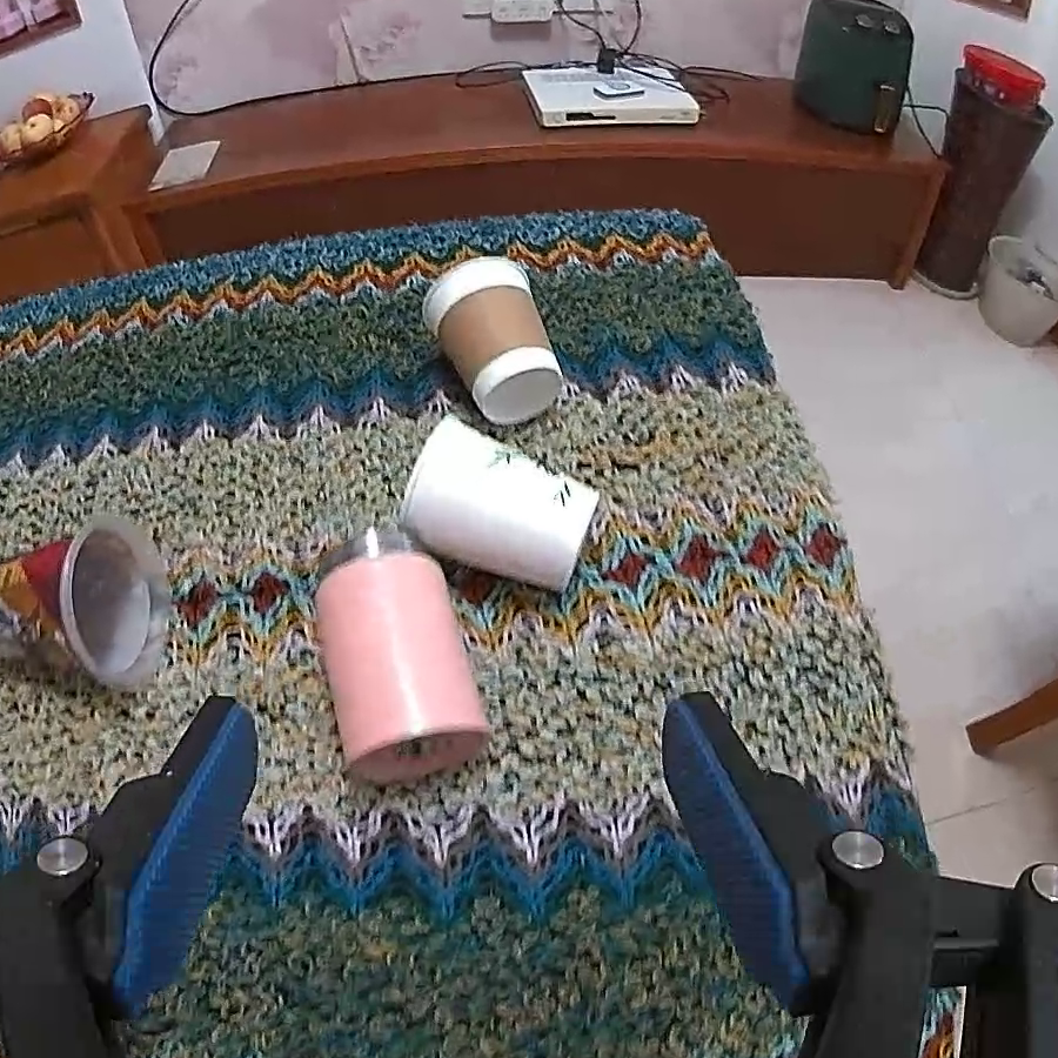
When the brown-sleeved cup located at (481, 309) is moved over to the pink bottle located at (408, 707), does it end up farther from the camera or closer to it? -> Closer.
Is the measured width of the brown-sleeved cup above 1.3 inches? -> Yes.
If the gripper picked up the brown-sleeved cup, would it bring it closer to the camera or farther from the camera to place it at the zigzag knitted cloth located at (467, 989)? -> Closer.
